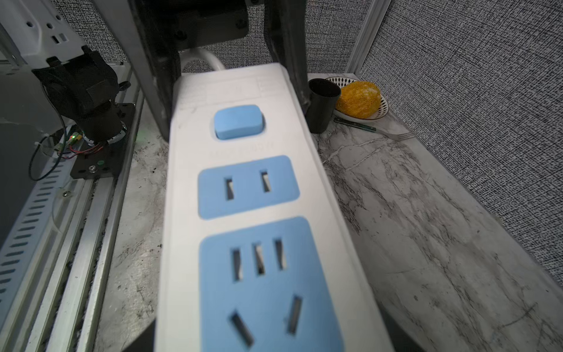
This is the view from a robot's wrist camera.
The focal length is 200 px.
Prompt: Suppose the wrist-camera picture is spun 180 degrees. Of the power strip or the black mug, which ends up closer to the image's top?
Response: The power strip

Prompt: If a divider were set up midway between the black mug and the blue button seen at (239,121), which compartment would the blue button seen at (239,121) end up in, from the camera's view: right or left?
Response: Left

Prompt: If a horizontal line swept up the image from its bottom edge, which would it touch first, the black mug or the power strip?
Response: The power strip

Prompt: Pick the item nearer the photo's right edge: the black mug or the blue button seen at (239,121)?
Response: The black mug

